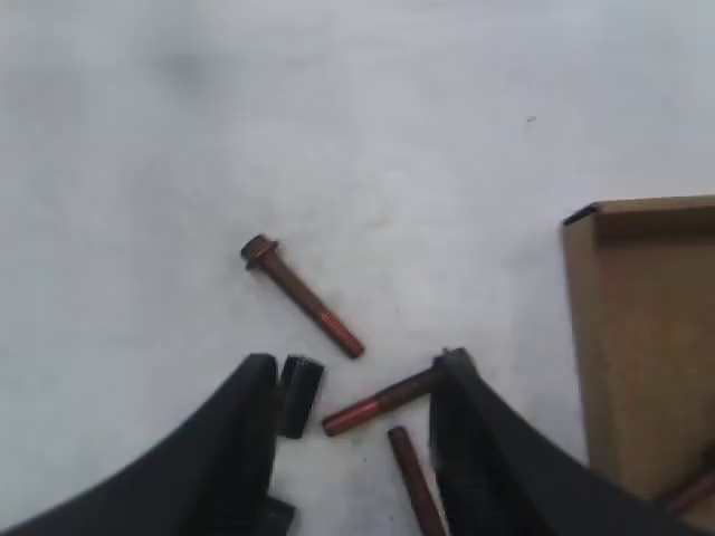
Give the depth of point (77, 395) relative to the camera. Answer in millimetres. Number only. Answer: 256
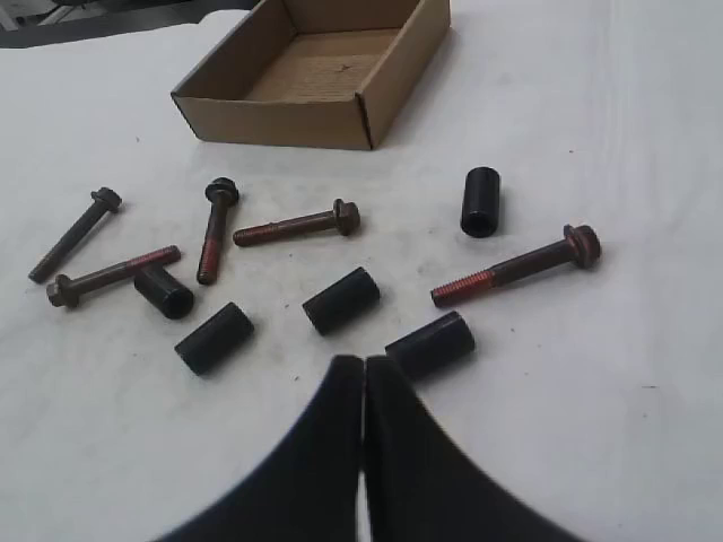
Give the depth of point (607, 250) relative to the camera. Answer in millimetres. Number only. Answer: 249
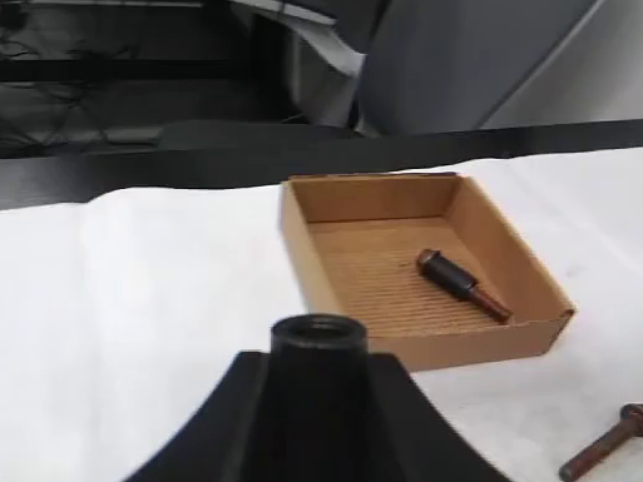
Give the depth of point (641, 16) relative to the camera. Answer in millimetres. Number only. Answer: 885
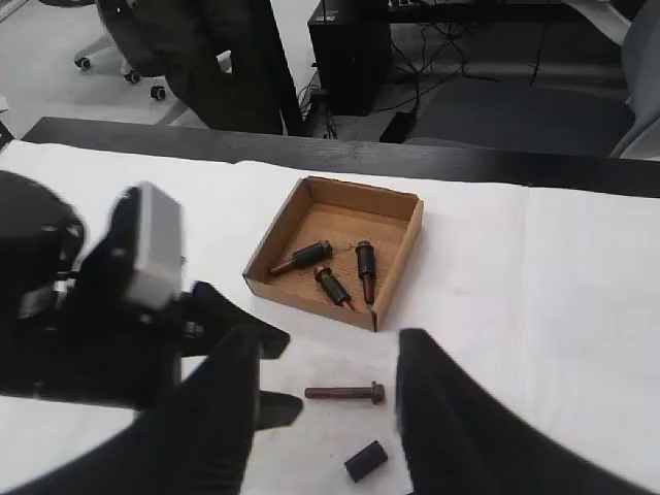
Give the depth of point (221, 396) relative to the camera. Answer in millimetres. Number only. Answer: 84
